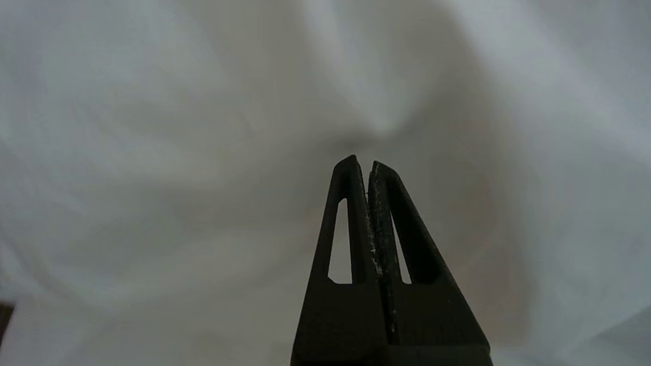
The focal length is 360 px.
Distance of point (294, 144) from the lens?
Around 12.7 centimeters.
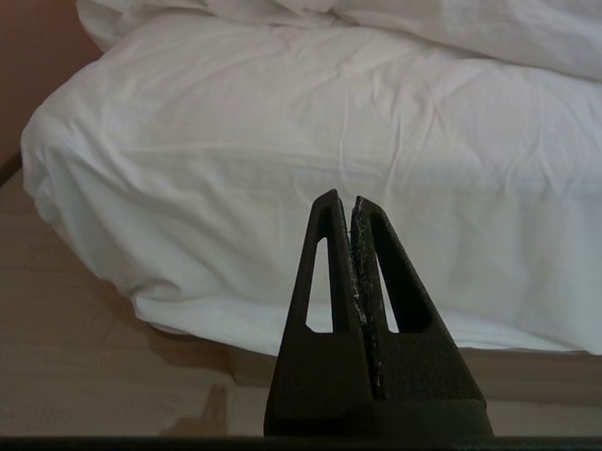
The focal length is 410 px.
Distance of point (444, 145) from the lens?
Around 37.7 centimeters.
